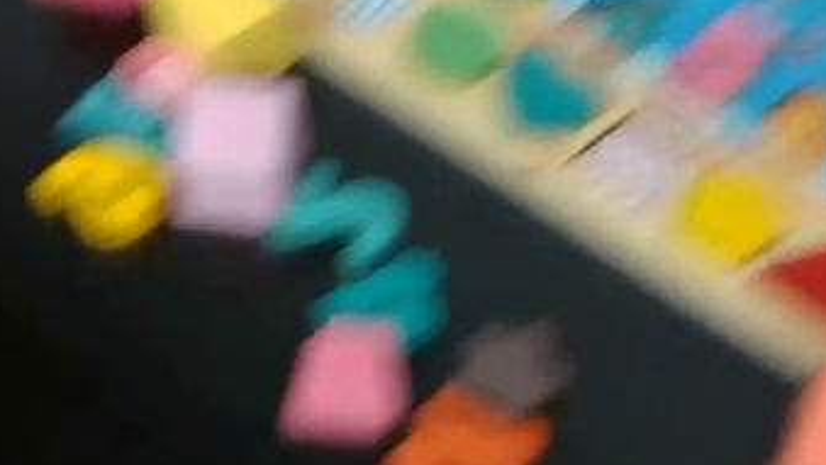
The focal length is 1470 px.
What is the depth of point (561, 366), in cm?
43.5
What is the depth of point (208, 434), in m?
0.430
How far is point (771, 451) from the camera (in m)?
0.423
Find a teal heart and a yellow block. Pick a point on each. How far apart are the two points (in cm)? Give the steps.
Teal heart: pixel (554, 101), depth ≈ 46.8 cm
Yellow block: pixel (220, 8), depth ≈ 47.6 cm
Difference in the image plane ≈ 11.1 cm
Depth difference = 47.6 - 46.8 = 0.8 cm
Total distance = √(difference in the image plane² + depth difference²) = √(11.1² + 0.8²) = 11.1 cm
